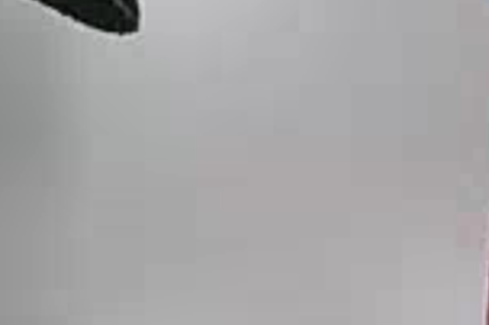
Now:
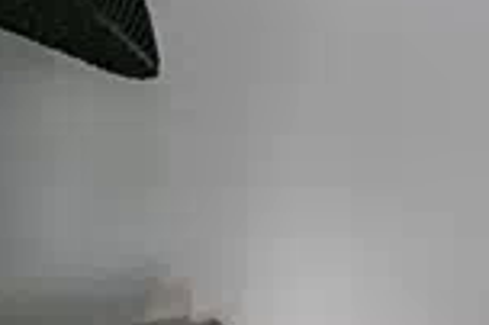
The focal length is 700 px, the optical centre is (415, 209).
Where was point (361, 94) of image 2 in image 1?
[123, 182]
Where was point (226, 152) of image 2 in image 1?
out of view
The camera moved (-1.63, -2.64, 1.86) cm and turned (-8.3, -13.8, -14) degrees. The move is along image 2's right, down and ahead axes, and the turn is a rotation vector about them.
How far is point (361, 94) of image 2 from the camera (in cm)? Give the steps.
In image 1: (123, 182)
Lens distortion: small
Corrected for the turn = (123, 182) rotated by (8.3, 13.8, 14) degrees = (327, 37)
Parallax in y = 37 - 94 = -57 px
Pixels from centre = 37 - 209 = -172 px
Depth = (focal length * move down - pixels from centre * move ahead) / parallax = (700 * (-2.64) - (-172) * 1.86) / (-57) = (-1848 - (-319.92)) / (-57) = -1528.08 / (-57) = 26.8 cm
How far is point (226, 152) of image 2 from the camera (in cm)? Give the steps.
In image 1: out of view, so can't triangulate
Depth ~ 23.6 cm
